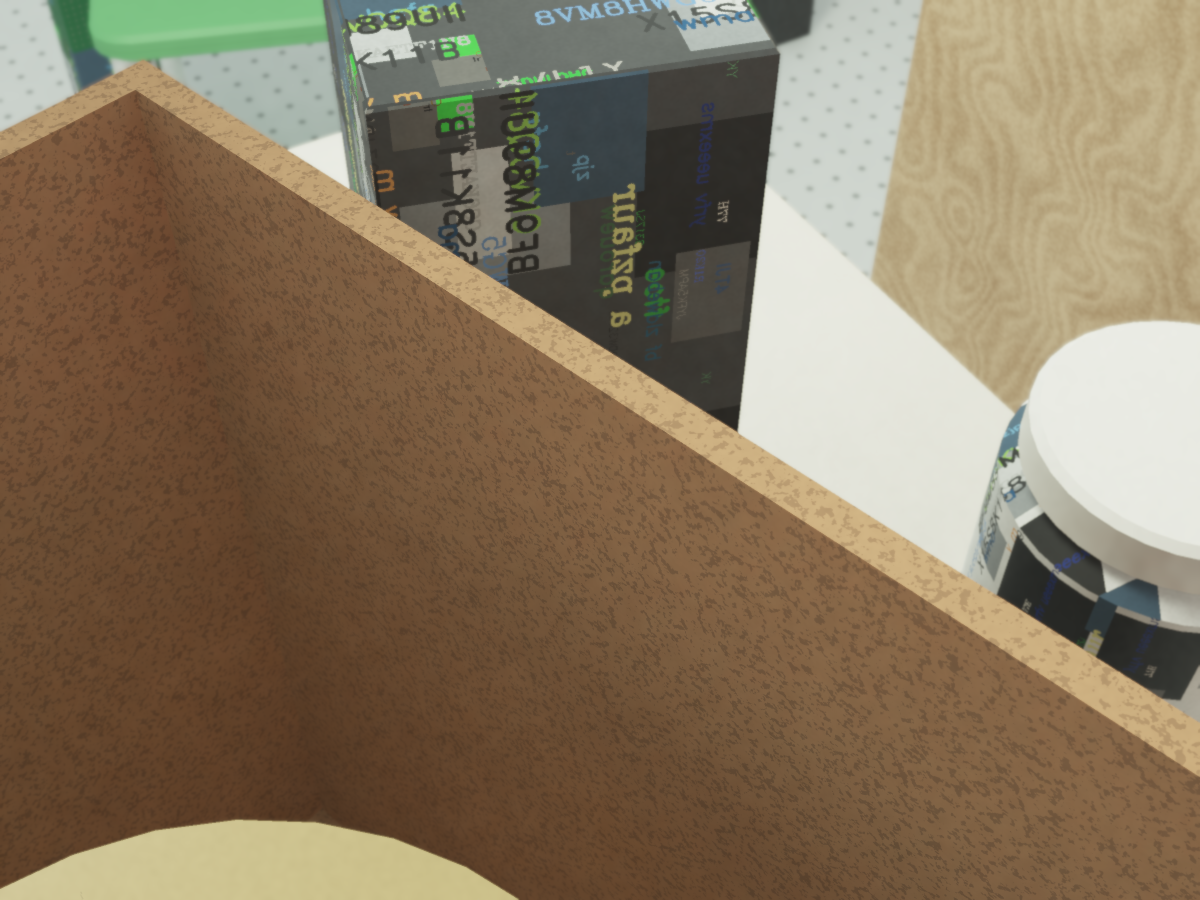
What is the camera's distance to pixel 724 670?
201 millimetres

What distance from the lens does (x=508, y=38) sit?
0.256m

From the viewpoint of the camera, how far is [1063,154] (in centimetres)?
68.8

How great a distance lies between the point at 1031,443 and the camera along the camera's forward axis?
33.3 cm

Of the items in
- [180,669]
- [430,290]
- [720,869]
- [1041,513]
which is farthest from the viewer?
[1041,513]

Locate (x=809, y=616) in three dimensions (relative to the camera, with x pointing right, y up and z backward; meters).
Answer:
(0.025, -0.020, -0.179)

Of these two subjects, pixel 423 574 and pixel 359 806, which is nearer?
pixel 423 574

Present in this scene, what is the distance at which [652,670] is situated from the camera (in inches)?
8.46

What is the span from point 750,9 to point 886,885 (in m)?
0.149

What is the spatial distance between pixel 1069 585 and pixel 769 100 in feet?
0.443

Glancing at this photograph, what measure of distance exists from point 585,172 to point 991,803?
134mm

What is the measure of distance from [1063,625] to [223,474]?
18.7 cm

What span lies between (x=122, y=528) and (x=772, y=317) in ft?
0.953

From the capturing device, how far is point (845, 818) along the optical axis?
20.1cm

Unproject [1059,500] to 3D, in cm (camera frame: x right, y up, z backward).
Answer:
(10.0, -1.1, -32.5)

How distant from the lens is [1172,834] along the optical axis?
0.509 ft

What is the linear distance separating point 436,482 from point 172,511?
75 mm

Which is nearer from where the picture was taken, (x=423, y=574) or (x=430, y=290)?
(x=430, y=290)

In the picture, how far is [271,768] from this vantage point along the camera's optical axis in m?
0.356

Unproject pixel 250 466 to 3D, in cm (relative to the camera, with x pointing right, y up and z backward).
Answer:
(-6.6, -0.3, -28.1)

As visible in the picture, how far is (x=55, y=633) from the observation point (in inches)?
10.74

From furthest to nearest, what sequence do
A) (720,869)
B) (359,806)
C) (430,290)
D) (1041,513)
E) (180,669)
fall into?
(359,806) > (1041,513) > (180,669) > (720,869) > (430,290)
